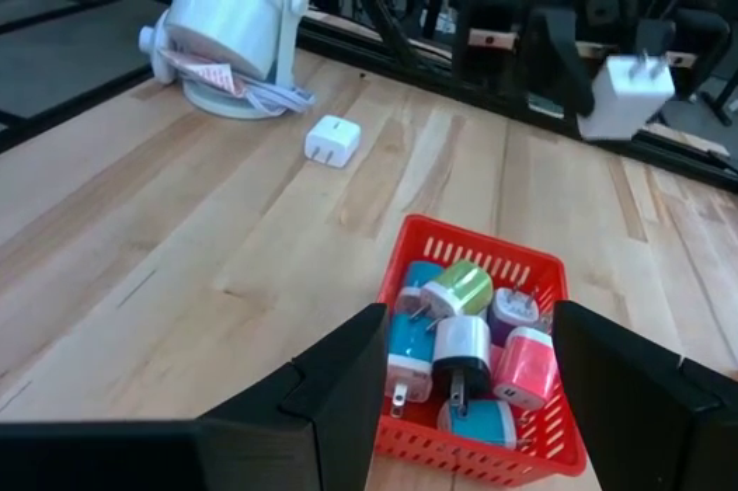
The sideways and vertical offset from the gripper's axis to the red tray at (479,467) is 0.4 inches right and 4.9 inches down.
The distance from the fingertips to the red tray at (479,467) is 5.8 inches.
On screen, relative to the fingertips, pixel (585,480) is lower.
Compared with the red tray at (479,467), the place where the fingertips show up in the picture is higher.
